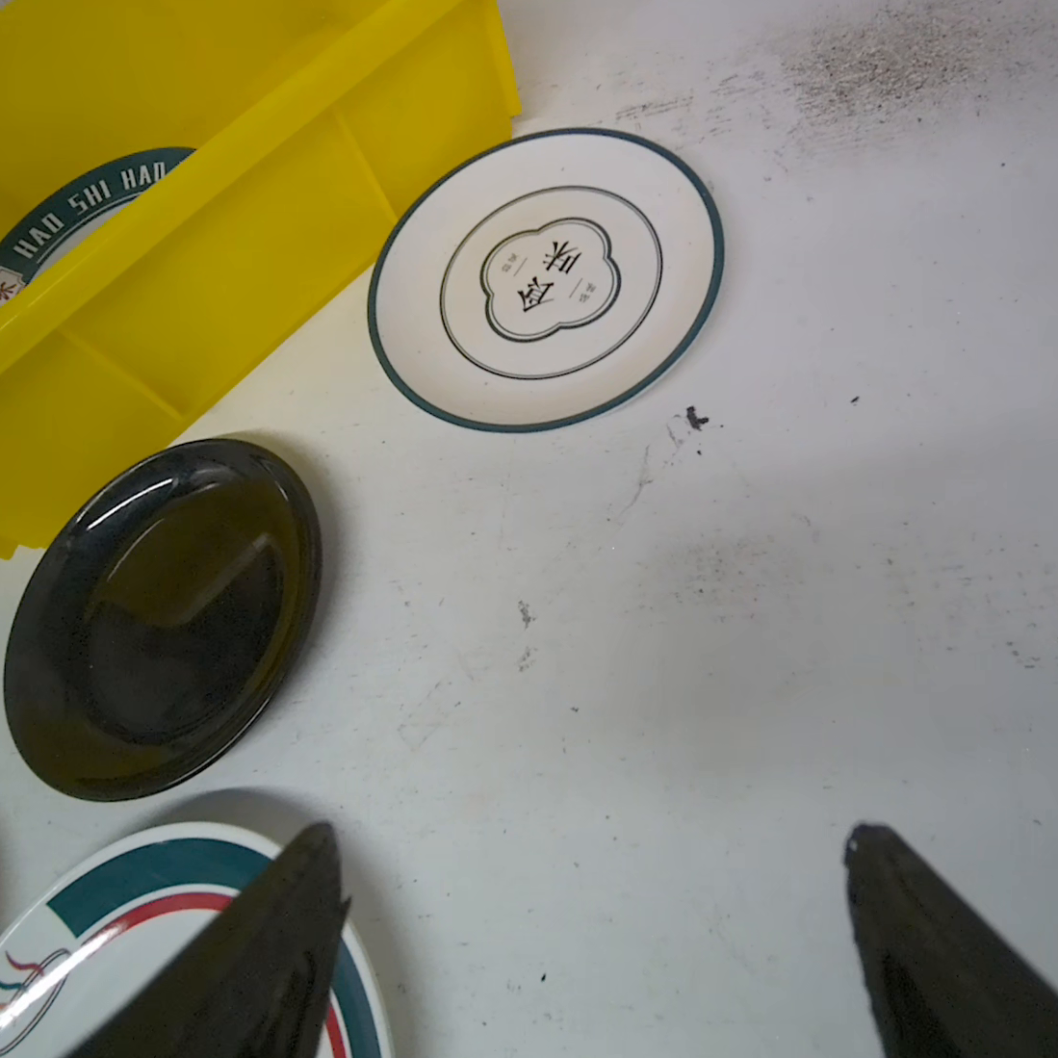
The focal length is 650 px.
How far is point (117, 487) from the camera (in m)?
0.314
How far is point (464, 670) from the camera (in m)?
0.264
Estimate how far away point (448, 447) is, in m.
0.311
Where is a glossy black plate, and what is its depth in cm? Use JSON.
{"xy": [167, 603], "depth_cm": 29.9}
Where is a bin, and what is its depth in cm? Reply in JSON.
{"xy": [290, 45], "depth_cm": 47.1}
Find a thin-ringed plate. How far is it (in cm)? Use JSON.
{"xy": [547, 273], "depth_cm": 34.2}
